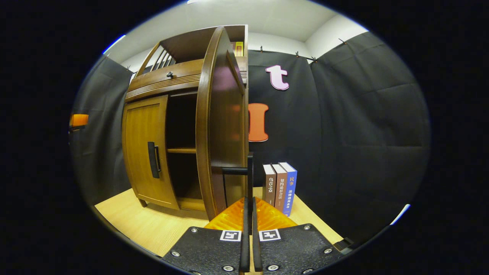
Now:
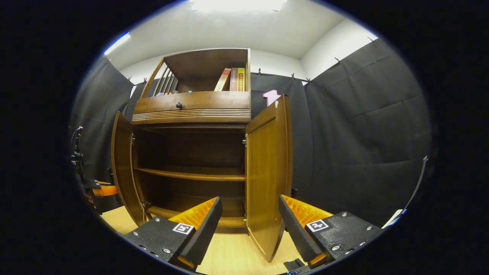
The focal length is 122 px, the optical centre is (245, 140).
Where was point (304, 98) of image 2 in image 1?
[310, 75]
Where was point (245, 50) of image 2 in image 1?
[242, 26]
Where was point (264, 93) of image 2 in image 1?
[267, 68]
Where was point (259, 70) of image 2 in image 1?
[260, 48]
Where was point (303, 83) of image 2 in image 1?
[308, 61]
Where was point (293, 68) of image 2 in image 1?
[297, 49]
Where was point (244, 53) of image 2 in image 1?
[242, 28]
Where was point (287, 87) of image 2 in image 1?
[291, 64]
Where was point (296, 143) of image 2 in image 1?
[303, 120]
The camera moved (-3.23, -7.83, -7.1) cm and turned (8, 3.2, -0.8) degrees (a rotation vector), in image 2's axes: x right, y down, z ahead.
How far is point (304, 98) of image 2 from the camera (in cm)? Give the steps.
Match in image 1: (310, 75)
Lens distortion: too large to triangulate
Estimated depth ≈ 112.4 cm
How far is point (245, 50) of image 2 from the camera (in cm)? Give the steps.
Match in image 1: (242, 26)
Lens distortion: too large to triangulate
Estimated depth ≈ 59.8 cm
